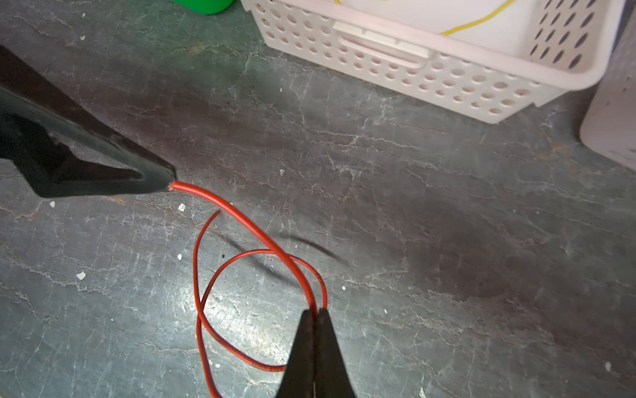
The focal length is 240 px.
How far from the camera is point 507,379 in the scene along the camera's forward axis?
0.651 ft

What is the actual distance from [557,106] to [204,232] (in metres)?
0.341

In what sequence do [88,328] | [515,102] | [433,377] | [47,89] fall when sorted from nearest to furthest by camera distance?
[47,89]
[515,102]
[433,377]
[88,328]

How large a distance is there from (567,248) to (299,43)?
0.281 metres

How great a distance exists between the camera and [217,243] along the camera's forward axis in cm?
22.7

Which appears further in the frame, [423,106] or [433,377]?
[423,106]

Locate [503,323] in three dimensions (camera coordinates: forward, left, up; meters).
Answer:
(0.203, -0.149, -0.093)

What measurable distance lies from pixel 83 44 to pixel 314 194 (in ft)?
1.046

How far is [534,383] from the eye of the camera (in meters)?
0.197

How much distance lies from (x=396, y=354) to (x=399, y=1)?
0.307 m

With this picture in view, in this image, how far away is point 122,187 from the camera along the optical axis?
0.118 meters

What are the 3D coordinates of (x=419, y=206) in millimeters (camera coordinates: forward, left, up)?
(218, -90, -6)

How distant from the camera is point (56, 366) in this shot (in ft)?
0.731

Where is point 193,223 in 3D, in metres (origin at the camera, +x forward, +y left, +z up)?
(0.231, 0.120, -0.022)

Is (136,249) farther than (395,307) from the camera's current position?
Yes

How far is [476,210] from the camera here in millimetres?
215

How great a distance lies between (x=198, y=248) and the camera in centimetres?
22.7

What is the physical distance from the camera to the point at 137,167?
108 mm

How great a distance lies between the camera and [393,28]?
15.3 centimetres

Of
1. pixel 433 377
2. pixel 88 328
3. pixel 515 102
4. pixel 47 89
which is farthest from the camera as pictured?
pixel 88 328

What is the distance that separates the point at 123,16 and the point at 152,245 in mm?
251

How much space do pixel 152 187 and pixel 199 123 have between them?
5.85 inches

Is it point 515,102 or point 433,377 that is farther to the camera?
point 433,377
